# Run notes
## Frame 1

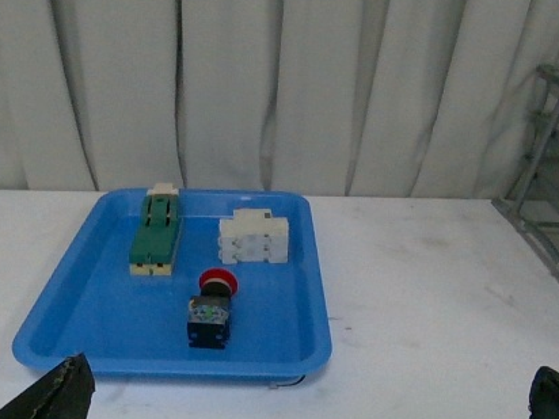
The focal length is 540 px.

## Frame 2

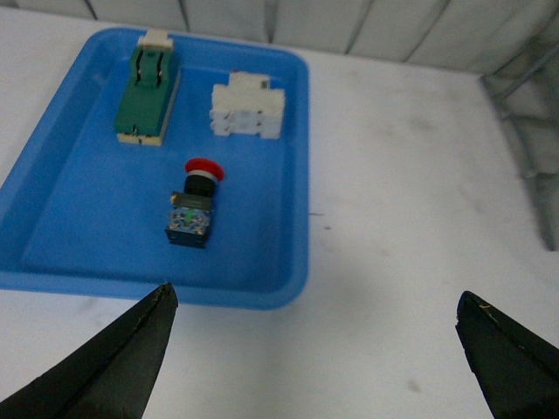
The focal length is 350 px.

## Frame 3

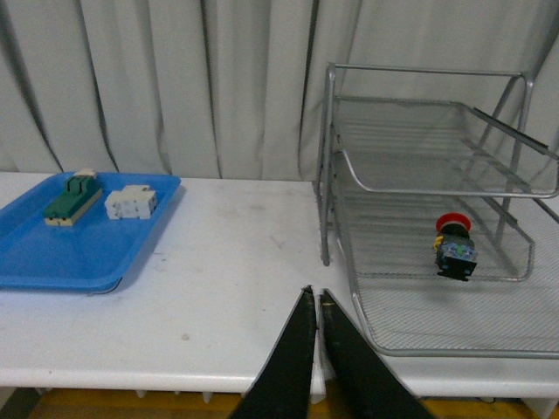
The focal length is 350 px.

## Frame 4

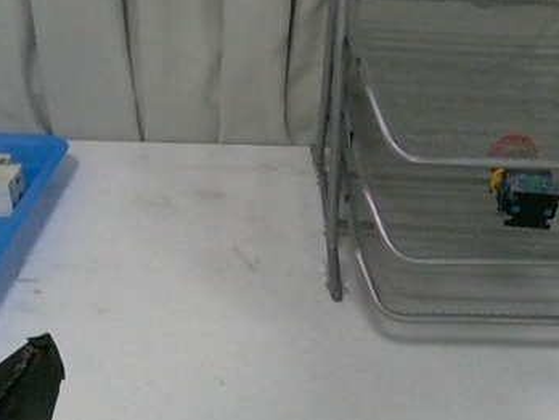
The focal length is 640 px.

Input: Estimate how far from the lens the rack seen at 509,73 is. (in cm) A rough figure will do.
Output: 69 cm
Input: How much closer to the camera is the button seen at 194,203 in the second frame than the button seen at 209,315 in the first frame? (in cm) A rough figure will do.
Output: 16 cm
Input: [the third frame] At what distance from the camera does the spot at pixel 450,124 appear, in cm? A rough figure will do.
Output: 66 cm
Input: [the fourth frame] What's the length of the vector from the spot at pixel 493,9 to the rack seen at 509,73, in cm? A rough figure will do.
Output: 7 cm
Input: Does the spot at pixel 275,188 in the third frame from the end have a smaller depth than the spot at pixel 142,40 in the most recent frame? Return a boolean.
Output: true
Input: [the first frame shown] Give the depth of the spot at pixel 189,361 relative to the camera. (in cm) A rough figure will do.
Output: 42 cm
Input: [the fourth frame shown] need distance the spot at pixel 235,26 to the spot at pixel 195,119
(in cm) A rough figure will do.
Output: 12 cm
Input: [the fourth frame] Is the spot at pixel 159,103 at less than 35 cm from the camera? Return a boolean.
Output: false
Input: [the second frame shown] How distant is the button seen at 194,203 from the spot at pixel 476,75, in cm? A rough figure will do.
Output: 46 cm
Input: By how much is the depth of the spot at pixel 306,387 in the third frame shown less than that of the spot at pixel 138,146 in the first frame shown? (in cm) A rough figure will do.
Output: 63 cm
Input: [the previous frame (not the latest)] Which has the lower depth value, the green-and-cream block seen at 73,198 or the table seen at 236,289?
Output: the table
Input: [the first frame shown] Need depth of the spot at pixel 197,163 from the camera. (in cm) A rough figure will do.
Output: 71 cm
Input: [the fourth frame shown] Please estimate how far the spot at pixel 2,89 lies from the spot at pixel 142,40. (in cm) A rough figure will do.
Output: 17 cm
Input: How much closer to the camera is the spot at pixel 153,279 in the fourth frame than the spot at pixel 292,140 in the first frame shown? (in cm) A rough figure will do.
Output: 17 cm
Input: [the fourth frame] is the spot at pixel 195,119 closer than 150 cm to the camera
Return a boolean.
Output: true
